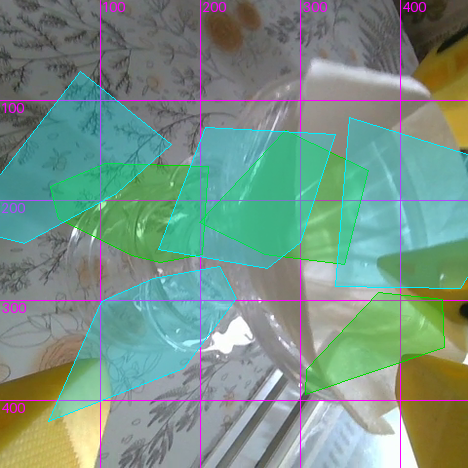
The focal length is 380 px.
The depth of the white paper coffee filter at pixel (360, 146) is 15 centimetres.
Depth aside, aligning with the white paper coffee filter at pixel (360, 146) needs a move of 4 centimetres to the right and 4 centimetres up.
